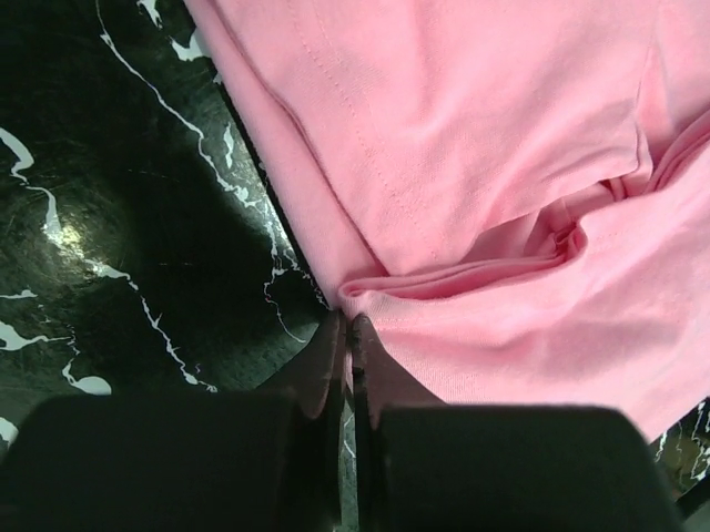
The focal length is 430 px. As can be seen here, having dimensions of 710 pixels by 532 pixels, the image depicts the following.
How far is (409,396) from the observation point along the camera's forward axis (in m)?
0.080

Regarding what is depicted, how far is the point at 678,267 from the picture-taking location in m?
0.201

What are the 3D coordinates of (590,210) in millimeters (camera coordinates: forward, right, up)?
(173, 94, 24)

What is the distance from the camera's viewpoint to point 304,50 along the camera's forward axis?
0.118 m

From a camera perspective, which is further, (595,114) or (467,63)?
(595,114)

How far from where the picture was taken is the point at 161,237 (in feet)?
0.407

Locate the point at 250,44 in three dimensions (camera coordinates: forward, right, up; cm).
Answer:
(11.2, -2.8, 5.9)

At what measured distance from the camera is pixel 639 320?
201mm

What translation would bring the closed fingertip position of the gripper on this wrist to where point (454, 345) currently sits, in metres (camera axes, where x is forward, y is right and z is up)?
(0.017, 0.039, -0.010)

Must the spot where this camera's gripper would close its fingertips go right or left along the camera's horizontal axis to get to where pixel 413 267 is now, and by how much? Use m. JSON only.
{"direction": "right", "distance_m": 0.022}

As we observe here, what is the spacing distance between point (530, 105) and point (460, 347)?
0.092 meters

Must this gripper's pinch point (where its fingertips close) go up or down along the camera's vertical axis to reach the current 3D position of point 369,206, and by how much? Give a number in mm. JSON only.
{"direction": "up", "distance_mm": 40}

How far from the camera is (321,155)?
12.9cm

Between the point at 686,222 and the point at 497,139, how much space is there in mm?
117

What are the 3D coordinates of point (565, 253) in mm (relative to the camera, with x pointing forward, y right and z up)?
(170, 83, 7)

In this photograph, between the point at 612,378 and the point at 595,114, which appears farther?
the point at 612,378

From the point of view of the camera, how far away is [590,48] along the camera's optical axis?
0.152 metres

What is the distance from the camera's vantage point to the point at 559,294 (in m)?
0.174

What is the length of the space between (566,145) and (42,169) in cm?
16.7

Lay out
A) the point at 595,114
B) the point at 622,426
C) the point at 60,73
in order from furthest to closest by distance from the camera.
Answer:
the point at 595,114 → the point at 60,73 → the point at 622,426

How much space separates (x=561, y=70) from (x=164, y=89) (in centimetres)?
13.0

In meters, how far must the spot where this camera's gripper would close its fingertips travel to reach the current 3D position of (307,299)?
0.018

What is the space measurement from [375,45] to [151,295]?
0.099 metres

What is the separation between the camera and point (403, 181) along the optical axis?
0.141 metres

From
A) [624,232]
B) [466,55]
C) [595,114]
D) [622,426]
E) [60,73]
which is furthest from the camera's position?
[624,232]

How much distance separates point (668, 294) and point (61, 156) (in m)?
0.245

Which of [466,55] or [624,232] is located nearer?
[466,55]
